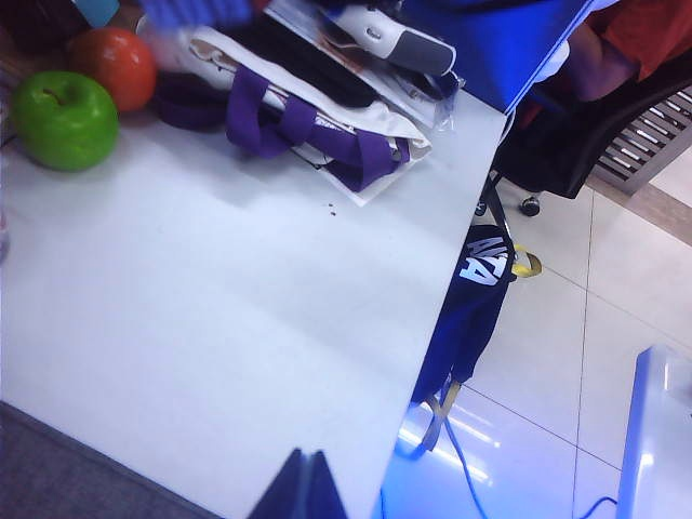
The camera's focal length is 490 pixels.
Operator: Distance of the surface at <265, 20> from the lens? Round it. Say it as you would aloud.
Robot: twenty-one inches
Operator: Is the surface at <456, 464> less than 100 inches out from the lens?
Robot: yes
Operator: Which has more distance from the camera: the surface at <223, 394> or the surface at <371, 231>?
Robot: the surface at <371, 231>
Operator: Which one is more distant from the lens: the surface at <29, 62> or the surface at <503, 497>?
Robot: the surface at <503, 497>
